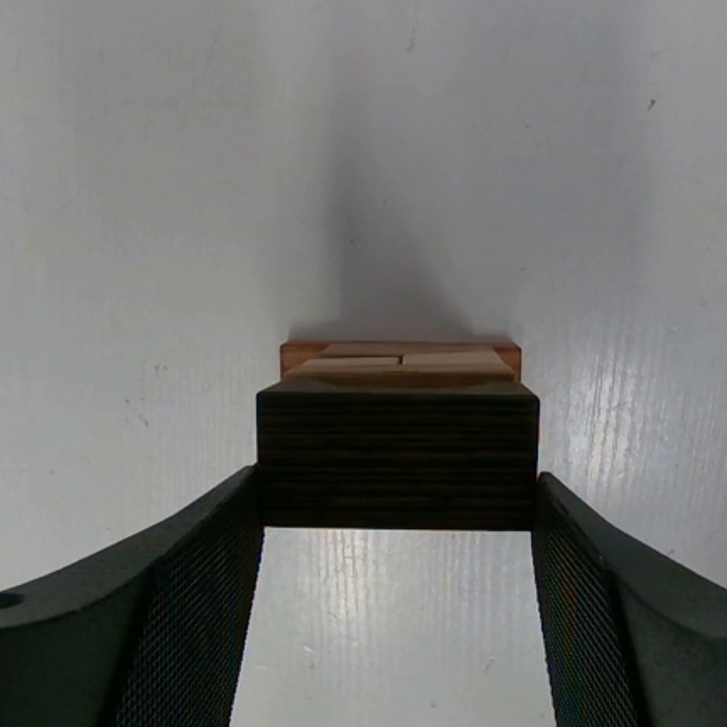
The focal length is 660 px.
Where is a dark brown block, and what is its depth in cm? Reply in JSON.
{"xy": [350, 456], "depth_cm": 13.9}
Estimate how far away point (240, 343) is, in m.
0.257
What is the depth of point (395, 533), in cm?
27.3
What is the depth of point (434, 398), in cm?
13.9
